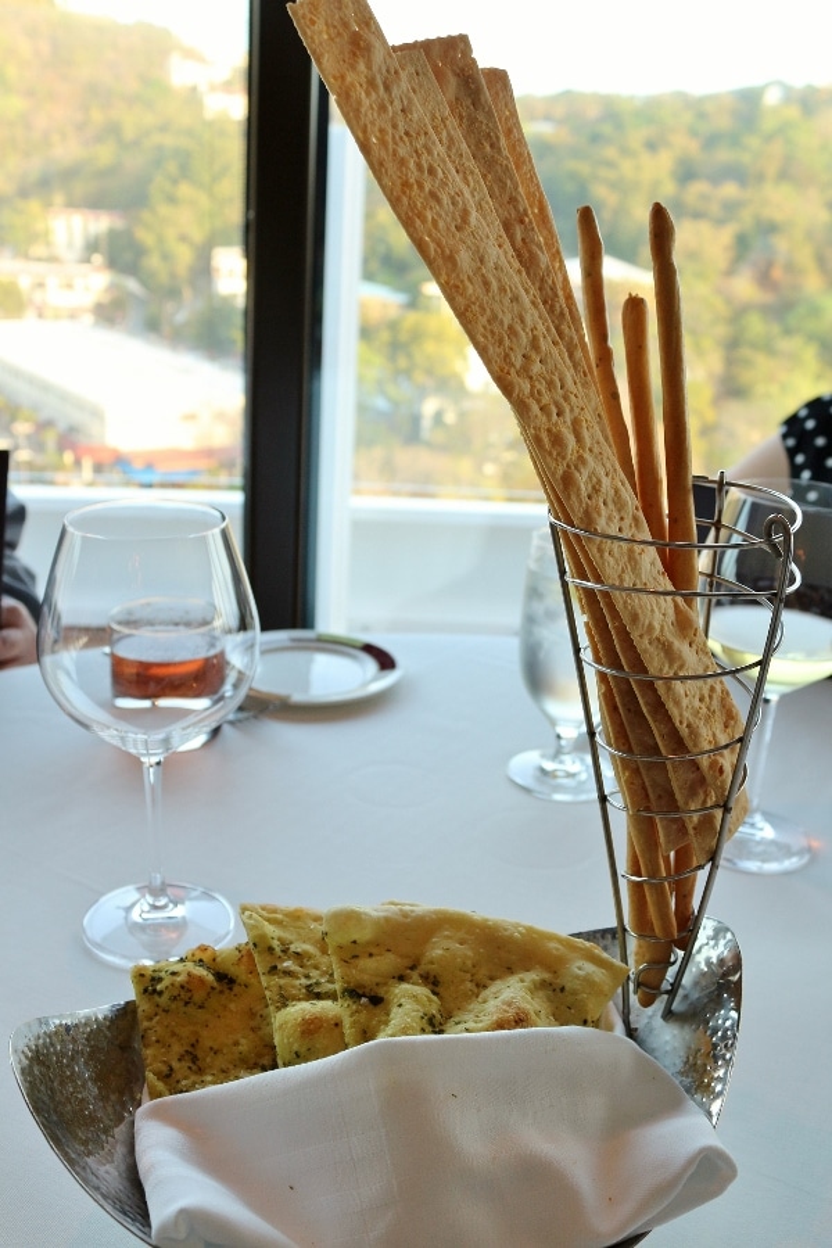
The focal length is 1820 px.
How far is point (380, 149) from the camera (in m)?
0.558
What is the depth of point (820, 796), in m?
0.924
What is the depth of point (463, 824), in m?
0.861
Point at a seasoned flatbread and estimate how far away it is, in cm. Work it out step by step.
Position in the image: (459, 972)
Opposite edges: (334, 964), (620, 983)
Size in pixels = √((620 − 334)² + (983 − 964)²) = 287 px
True size ≈ 9.9 cm
Distance = focal length × true size / size in pixels = 1820 × 9.9 / 287 = 62.8 cm
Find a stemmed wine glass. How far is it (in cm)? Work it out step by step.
Position in the image: (150, 678)
Opposite edges: (146, 504), (154, 957)
Size in pixels = √((154 − 146)² + (957 − 504)²) = 453 px
True size ≈ 19.0 cm
Distance = focal length × true size / size in pixels = 1820 × 19.0 / 453 = 76.3 cm
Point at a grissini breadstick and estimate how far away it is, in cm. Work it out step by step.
Position in the image: (673, 470)
Opposite edges: (656, 204), (684, 942)
Size in pixels = √((684 − 656)² + (942 − 204)²) = 739 px
True size ≈ 27.0 cm
Distance = focal length × true size / size in pixels = 1820 × 27.0 / 739 = 66.5 cm
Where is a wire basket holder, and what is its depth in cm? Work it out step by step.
Position in the image: (737, 673)
Opposite edges: (628, 1030), (720, 473)
Size in pixels = √((720 − 628)² + (1030 − 473)²) = 565 px
True size ≈ 21.0 cm
Distance = focal length × true size / size in pixels = 1820 × 21.0 / 565 = 67.6 cm
